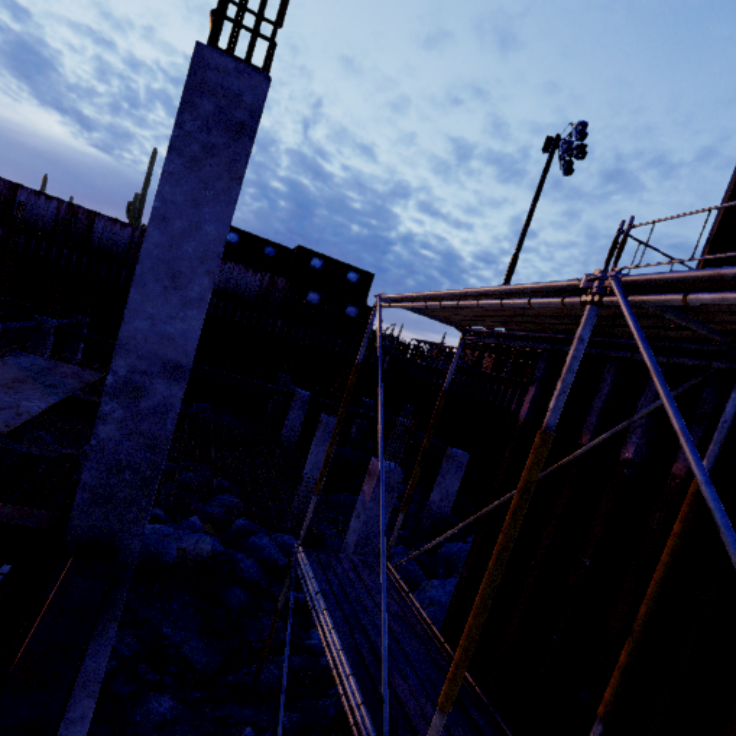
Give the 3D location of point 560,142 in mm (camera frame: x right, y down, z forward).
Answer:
(8284, -9732, 21648)

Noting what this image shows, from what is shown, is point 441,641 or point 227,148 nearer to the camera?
point 227,148

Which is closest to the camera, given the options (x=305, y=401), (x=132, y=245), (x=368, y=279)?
(x=305, y=401)

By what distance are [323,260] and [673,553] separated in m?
32.2

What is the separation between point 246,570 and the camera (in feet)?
34.9

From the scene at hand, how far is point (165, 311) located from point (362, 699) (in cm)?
388

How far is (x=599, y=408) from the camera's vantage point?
4.76m

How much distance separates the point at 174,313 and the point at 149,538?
25.1 ft

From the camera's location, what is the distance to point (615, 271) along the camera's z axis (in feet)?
9.61

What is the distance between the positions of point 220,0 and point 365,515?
8925 millimetres

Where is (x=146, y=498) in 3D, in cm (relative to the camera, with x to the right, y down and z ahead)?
(-196, 115, 388)

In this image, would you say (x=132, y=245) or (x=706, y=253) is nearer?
(x=706, y=253)

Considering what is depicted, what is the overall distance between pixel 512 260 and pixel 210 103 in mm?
20918

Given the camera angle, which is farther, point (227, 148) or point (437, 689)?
point (437, 689)

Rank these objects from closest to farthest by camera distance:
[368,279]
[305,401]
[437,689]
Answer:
1. [437,689]
2. [305,401]
3. [368,279]

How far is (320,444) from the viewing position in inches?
584

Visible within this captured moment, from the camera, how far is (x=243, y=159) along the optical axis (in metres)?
3.85

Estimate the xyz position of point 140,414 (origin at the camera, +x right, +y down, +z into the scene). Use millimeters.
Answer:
(-1937, 399, 3791)

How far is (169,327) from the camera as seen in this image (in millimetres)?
3796

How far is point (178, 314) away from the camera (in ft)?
12.5

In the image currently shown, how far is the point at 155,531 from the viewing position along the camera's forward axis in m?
9.54

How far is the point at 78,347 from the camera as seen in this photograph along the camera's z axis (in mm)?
20886

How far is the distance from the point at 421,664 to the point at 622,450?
123 inches
